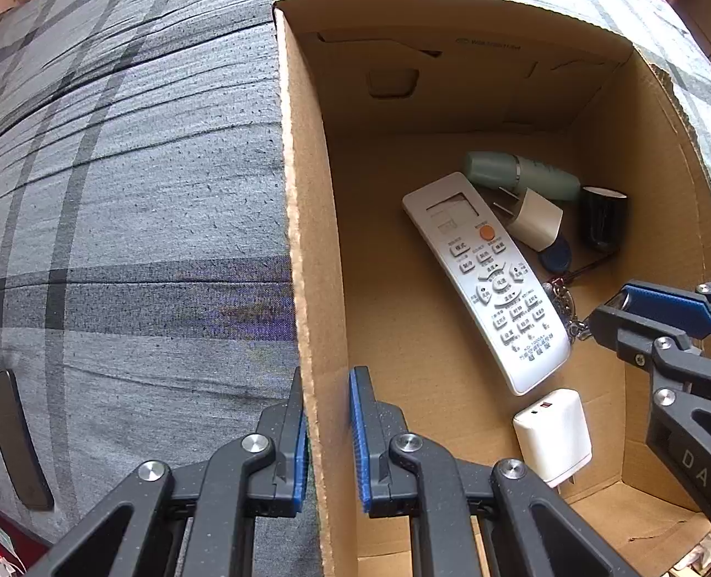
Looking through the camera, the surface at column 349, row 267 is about 0.205m away.
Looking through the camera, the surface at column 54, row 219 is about 0.226m away.
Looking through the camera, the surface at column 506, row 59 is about 0.151m away.
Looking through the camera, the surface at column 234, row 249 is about 0.216m away.
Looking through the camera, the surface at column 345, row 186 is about 0.214m away.
